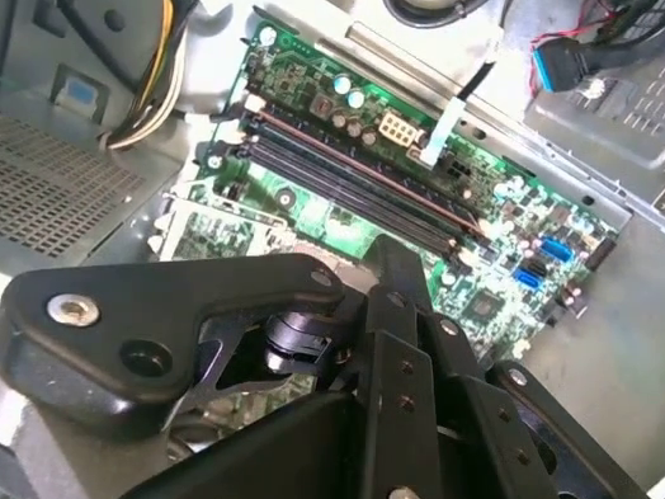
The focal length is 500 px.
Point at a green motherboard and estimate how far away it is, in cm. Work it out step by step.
Location: (509, 250)
Endpoints: (232, 145), (579, 314)
Span in the image = √((579 - 232)² + (314 - 145)²) = 386 px
Real span ≈ 23.5 cm
Distance from the camera = focal length · real span / span in the image = 500 · 23.5 / 386 = 30.4 cm
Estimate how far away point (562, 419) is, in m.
0.107
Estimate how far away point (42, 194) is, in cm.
19.5
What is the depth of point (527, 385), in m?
0.114
